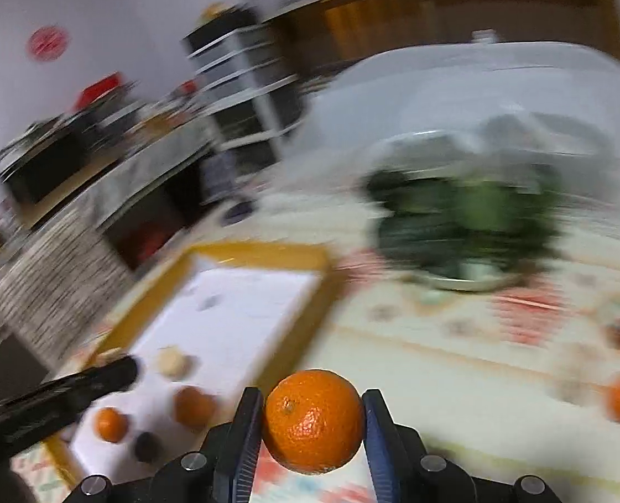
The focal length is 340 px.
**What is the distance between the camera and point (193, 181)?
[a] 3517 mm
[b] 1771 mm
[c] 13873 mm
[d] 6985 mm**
b

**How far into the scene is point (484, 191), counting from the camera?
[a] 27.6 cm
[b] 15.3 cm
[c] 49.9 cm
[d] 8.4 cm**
a

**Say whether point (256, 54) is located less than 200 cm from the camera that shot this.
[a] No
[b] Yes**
b

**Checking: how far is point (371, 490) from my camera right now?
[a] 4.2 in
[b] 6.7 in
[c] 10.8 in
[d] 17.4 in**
b

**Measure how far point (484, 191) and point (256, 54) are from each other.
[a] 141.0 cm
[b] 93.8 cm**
a

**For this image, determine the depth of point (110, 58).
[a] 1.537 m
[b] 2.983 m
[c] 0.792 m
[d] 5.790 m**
a

